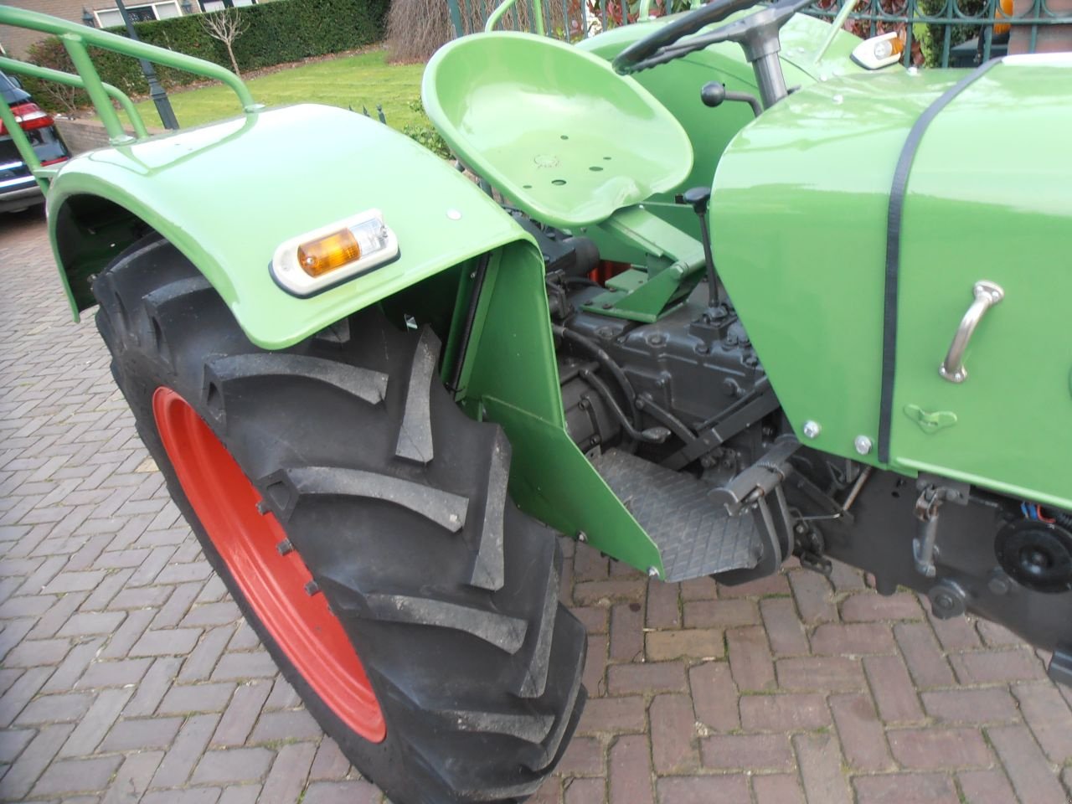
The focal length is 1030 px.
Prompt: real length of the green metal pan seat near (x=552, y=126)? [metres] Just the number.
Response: 0.45

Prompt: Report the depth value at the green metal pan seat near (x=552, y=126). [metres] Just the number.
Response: 1.71

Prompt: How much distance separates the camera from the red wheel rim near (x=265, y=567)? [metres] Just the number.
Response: 1.84

